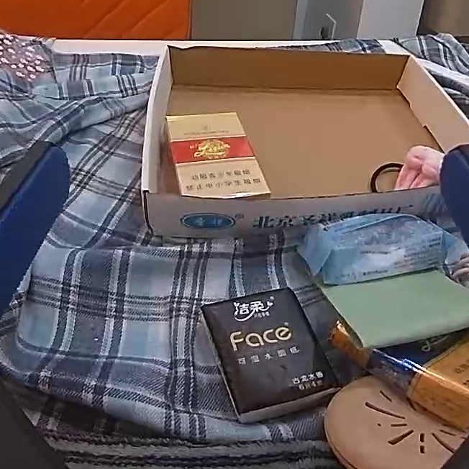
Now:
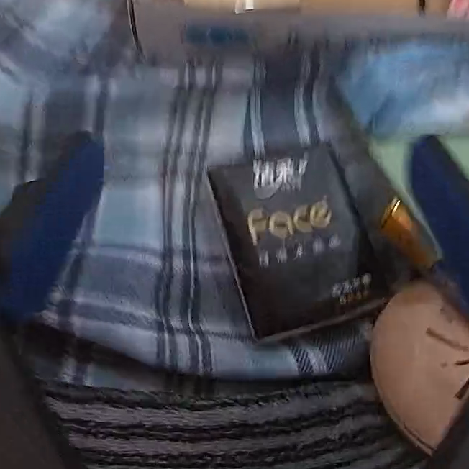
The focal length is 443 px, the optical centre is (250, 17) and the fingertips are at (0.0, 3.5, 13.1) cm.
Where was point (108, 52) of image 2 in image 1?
[127, 231]
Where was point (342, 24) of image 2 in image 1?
[302, 207]
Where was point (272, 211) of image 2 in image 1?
[248, 331]
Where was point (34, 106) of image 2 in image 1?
[71, 265]
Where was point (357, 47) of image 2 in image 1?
[312, 224]
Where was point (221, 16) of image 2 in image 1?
[211, 203]
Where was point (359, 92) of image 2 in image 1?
[313, 254]
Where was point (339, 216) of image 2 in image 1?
[299, 335]
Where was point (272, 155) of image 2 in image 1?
[249, 296]
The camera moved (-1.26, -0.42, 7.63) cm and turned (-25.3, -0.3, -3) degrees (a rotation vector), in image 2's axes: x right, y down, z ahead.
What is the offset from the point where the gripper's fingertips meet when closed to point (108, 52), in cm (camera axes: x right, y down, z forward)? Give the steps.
Same point in image 1: (127, 231)
Lens distortion: too large to triangulate
Depth by eye ≈ 19.8 cm
Right of the camera ≈ -6.6 cm
Down from the camera ≈ 1.6 cm
Offset = (right, down, depth) − fingertips = (-6.6, 1.6, 19.8) − (0.0, 3.5, 13.1) = (-6.6, -1.9, 6.7) cm
If I closed now, would that point be between the fingertips? no
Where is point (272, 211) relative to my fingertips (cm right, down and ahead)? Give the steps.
Same point in image 1: (248, 331)
Lens distortion: too large to triangulate
Depth by eye ≈ 13.5 cm
Right of the camera ≈ 0.7 cm
Down from the camera ≈ 6.3 cm
Offset = (right, down, depth) − fingertips = (0.7, 6.3, 13.5) − (0.0, 3.5, 13.1) = (0.7, 2.8, 0.4) cm
If I closed now, would that point be between the fingertips? no
